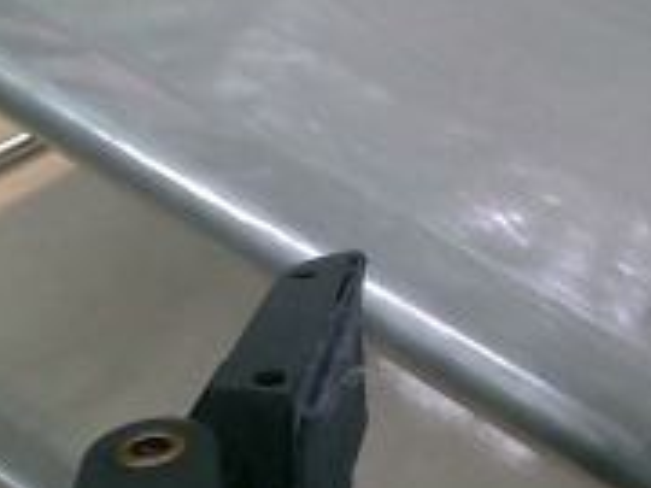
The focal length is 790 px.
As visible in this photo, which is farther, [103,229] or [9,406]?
[103,229]

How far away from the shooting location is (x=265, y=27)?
20.2 cm

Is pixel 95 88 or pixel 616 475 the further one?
pixel 95 88

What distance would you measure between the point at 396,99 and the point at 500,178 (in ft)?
0.110

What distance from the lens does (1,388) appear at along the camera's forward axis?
0.325 m

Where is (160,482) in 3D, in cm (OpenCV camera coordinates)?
(-1.3, 1.9, 6.5)

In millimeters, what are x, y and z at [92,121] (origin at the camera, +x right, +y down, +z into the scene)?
(-36, -19, 133)

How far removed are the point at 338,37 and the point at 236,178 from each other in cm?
8.7

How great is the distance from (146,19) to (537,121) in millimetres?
96

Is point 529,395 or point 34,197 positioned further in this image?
point 34,197

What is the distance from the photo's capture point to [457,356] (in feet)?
0.331

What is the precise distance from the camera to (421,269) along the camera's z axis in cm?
11.5

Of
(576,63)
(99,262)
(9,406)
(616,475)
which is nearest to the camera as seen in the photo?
(616,475)

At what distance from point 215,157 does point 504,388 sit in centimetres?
6.3

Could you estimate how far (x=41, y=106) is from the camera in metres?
0.136

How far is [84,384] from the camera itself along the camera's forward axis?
0.330 meters

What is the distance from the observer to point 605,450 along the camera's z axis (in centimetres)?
9.2

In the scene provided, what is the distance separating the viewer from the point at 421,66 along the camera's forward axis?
19.8 centimetres

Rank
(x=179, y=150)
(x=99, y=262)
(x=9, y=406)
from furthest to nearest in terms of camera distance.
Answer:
(x=99, y=262) → (x=9, y=406) → (x=179, y=150)

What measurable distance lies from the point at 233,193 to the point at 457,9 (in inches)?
4.77

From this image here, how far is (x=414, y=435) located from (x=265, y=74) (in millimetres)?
185

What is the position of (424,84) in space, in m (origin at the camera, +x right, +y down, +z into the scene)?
(0.025, -0.039, 0.192)

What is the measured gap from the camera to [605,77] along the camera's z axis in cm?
20.2
